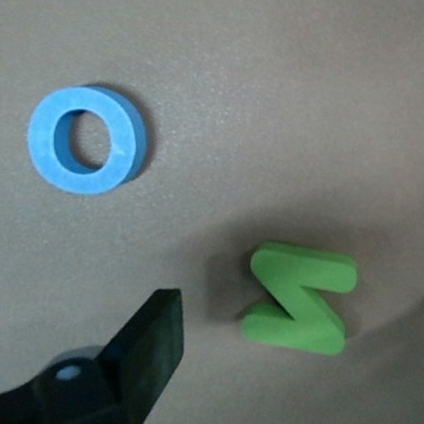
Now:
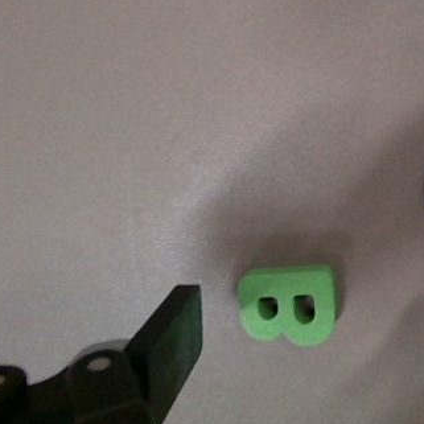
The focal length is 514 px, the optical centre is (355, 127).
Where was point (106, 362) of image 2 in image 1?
on the gripper
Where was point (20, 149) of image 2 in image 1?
out of view
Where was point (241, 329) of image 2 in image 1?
out of view
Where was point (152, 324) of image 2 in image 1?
on the gripper
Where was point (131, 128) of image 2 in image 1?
out of view
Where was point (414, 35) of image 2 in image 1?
out of view
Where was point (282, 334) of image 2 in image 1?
out of view
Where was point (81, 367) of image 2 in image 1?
on the gripper
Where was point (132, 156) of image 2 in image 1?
out of view
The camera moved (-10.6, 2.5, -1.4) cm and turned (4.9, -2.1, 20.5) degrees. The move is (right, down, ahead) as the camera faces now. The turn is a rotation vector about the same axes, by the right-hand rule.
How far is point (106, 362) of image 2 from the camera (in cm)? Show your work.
In image 1: it moves with the camera, so can't triangulate
Depth ≈ 10.9 cm
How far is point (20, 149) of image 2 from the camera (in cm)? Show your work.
In image 1: out of view, so can't triangulate
Depth ≈ 17.4 cm
